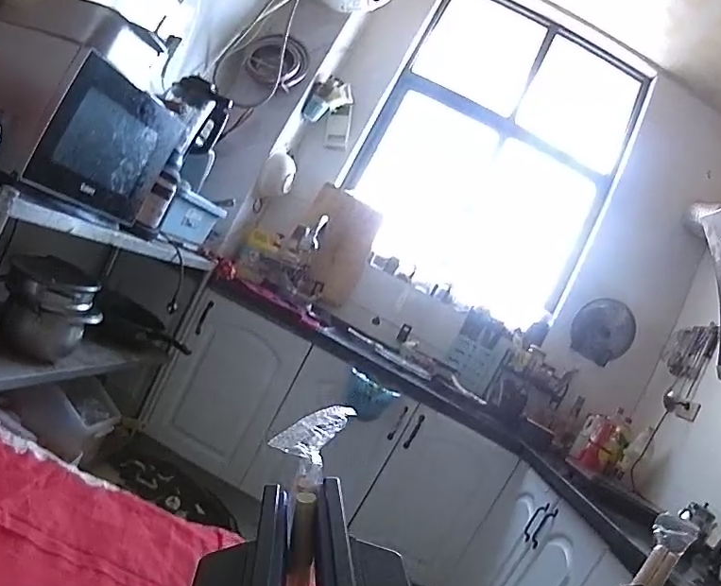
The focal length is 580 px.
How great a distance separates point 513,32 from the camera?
2.770 m

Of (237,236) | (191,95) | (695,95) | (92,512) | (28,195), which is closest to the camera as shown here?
(92,512)

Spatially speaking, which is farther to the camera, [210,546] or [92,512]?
[210,546]

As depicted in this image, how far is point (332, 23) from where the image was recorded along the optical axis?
7.514 ft

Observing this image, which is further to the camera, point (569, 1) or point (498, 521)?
point (569, 1)

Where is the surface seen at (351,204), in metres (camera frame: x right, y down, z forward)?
(-0.037, -0.386, 2.533)

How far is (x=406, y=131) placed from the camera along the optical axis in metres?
2.713

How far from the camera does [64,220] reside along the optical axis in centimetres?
98.1

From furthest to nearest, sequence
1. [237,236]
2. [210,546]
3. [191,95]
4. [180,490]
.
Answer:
[237,236] > [180,490] > [191,95] > [210,546]

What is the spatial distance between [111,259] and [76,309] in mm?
852

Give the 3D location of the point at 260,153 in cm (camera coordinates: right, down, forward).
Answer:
(-39.1, -56.8, 228.7)

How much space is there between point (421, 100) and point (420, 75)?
5.61 inches

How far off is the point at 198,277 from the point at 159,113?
0.903 metres

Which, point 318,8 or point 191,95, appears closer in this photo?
point 191,95

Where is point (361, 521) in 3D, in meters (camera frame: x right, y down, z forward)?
(0.014, 0.800, 1.950)

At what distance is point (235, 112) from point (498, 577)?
192.0cm

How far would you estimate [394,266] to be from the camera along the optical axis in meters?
2.590

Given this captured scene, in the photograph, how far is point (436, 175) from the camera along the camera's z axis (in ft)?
8.819

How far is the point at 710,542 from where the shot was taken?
1297 millimetres

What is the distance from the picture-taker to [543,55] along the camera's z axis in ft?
9.006

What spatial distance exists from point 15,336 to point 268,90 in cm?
144.4

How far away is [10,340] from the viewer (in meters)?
1.148

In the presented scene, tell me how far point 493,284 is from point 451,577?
1300 millimetres
